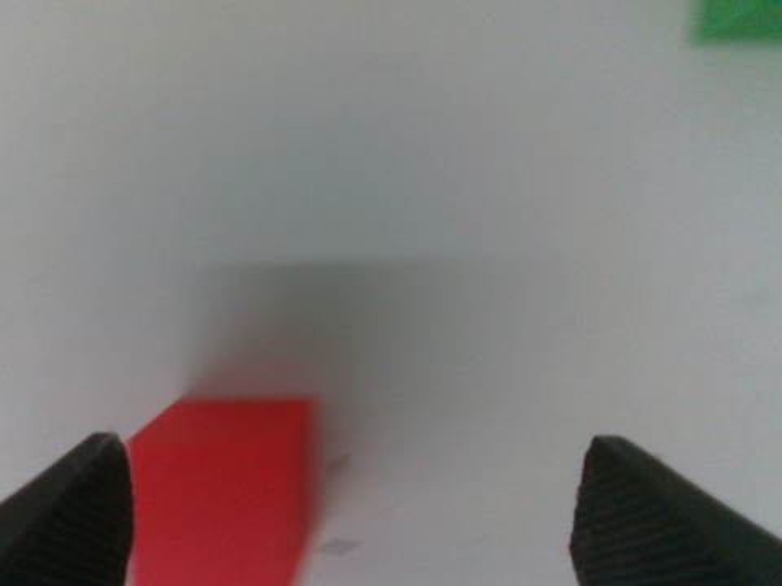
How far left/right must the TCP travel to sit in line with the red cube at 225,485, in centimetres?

Roughly 2.8 cm left.

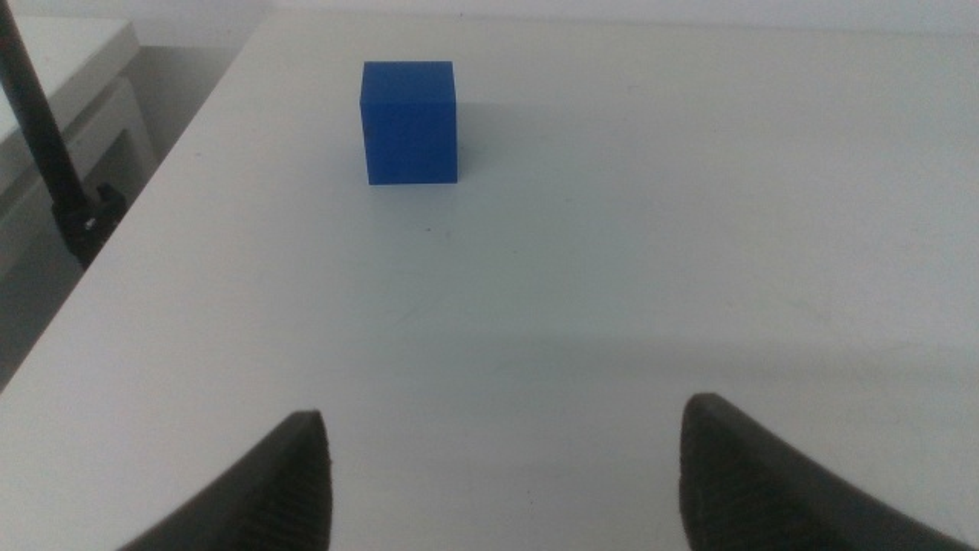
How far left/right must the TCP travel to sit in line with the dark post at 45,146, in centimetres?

Roughly 27.9 cm left.

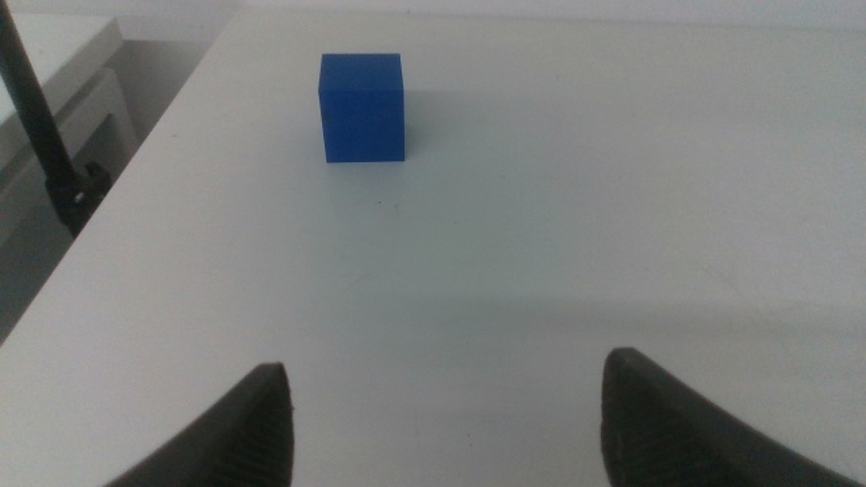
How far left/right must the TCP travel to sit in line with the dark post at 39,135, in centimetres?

Roughly 28.0 cm left.

